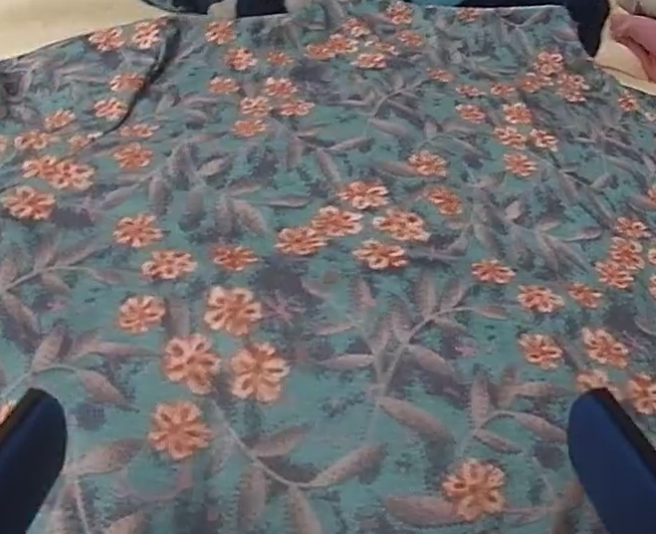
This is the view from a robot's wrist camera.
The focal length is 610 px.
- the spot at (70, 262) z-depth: 8.0 inches.
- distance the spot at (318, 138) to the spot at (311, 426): 6.0 inches.
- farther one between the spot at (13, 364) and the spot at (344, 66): The spot at (344, 66).
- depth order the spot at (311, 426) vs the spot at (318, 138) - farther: The spot at (318, 138).
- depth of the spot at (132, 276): 8.1 inches.
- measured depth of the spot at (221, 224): 9.2 inches.
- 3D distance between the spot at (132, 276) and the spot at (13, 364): 2.2 inches.
